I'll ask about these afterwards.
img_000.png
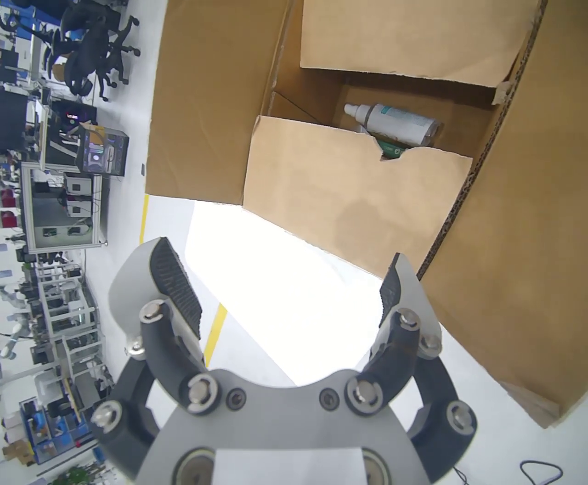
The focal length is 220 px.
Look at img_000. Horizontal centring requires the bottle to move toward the left.
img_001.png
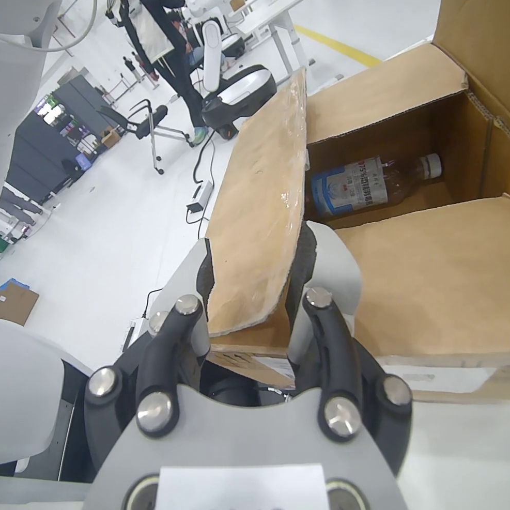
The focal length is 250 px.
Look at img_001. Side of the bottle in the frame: right.
